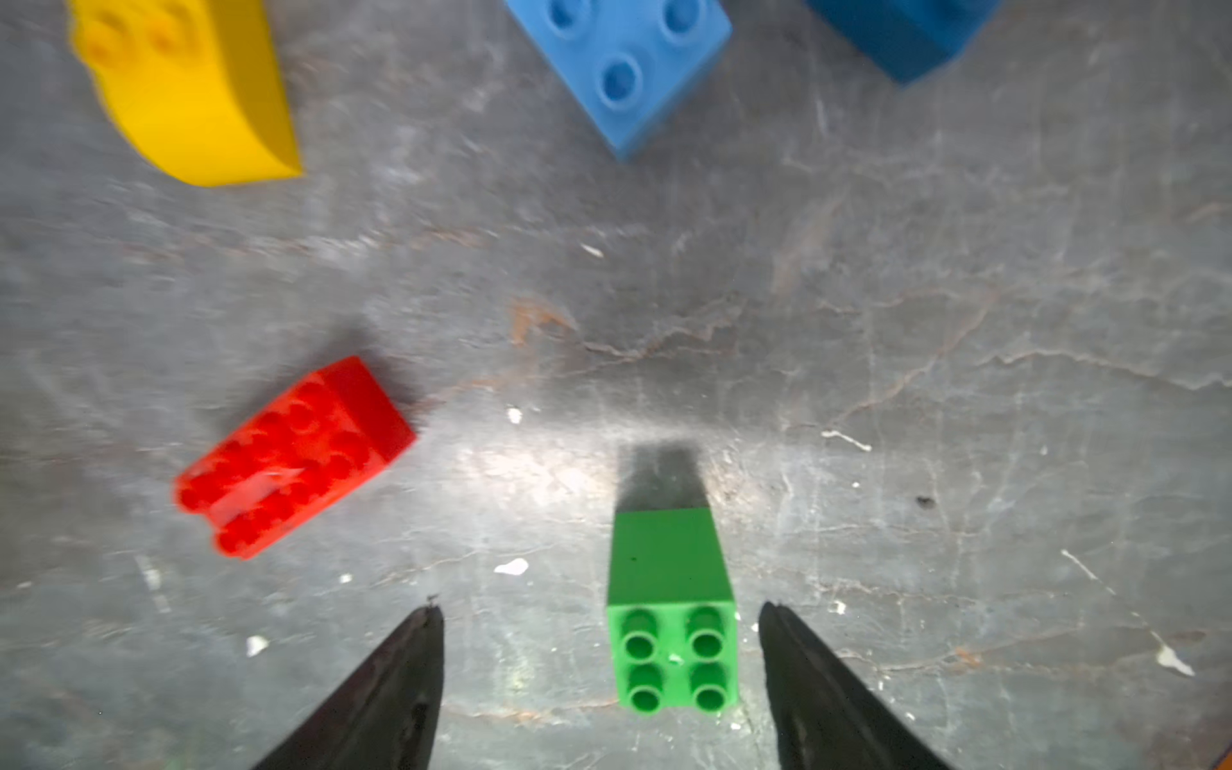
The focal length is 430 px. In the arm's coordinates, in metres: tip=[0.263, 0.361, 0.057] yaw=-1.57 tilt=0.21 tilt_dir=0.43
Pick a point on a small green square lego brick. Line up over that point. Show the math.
Small green square lego brick: pixel (669, 589)
Spot straight below the gripper: (613, 562)
Offset right in the picture ~ 0.015 m
Offset up in the picture ~ -0.002 m
Picture right, in the arm's axes = (cos(yaw), sin(yaw)) = (cos(-1.57), sin(-1.57)) = (0.001, -1.000)
Picture up, in the arm's axes = (-sin(yaw), cos(yaw)) = (1.000, 0.001)
Move = offset right * picture right + offset up * picture up = 0.015 * (0.001, -1.000) + (-0.002) * (1.000, 0.001) = (-0.002, -0.015) m
Goal = tip + move = (0.263, 0.361) + (-0.002, -0.015) = (0.261, 0.346) m
Distance to move = sqrt((-0.002)**2 + (-0.015)**2) = 0.015 m
Already lined up (within 0.02 m)? 0.015 < 0.02, so yes
